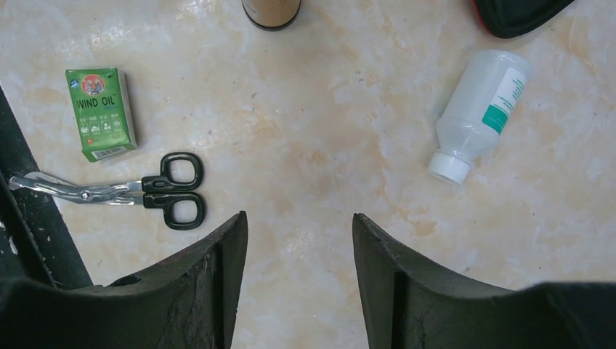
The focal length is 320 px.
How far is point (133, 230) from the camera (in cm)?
25.3
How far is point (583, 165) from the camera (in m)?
0.28
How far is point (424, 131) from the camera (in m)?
0.27
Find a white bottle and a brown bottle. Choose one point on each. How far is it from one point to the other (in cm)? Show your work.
White bottle: at (471, 123), depth ≈ 22.6 cm
Brown bottle: at (272, 14), depth ≈ 21.9 cm
Difference across the image ≈ 16.2 cm
Depth difference = 22.6 − 21.9 = 0.7 cm
Total distance = √(difference across the image² + depth difference²) = √(16.2² + 0.7²) = 16.2 cm
